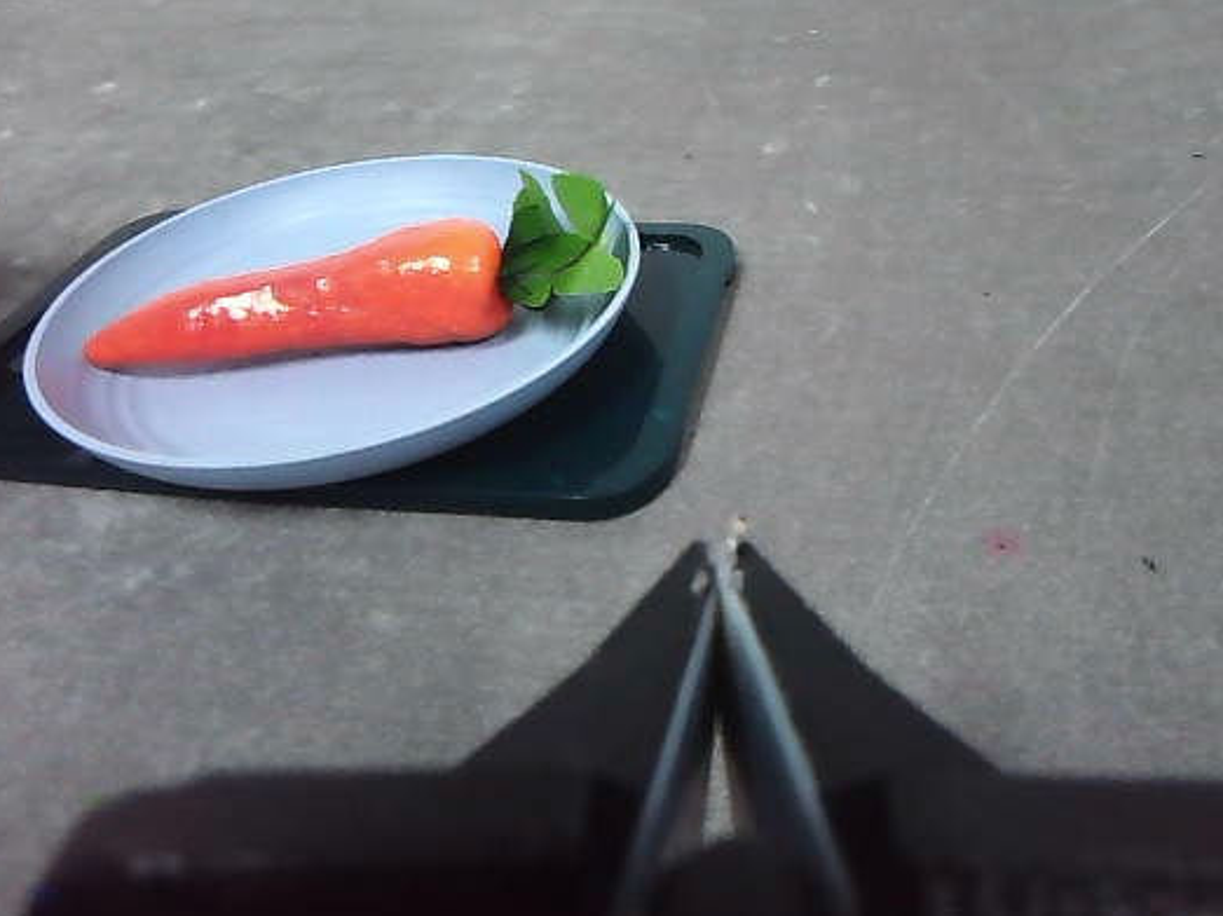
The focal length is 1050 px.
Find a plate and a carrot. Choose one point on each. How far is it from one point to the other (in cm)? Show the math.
Plate: at (312, 420), depth ~ 33.4 cm
Carrot: at (427, 284), depth ~ 34.0 cm
Difference across the image ~ 5.5 cm
Depth difference = 34.0 - 33.4 = 0.6 cm
Distance = sqrt(difference across the image**2 + depth difference**2) = sqrt(5.5**2 + 0.6**2) = 5.5 cm
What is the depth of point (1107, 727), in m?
0.236
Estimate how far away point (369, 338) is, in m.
0.349
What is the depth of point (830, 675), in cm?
9.4
